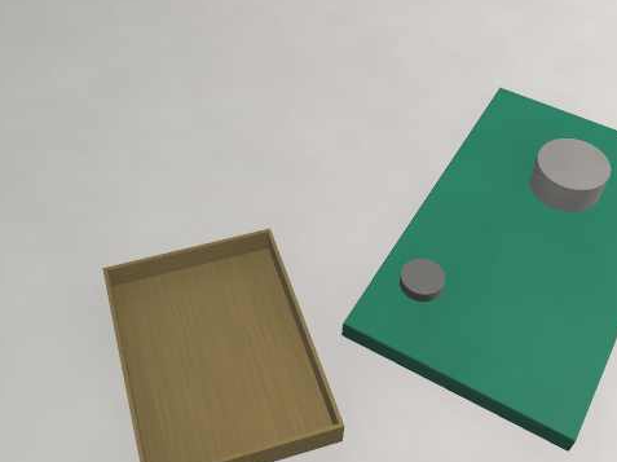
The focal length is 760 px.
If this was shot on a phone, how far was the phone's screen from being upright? 51°.
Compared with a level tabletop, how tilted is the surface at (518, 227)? 0°.
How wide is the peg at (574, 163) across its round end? 38 mm.
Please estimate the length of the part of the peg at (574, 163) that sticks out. 18 mm.
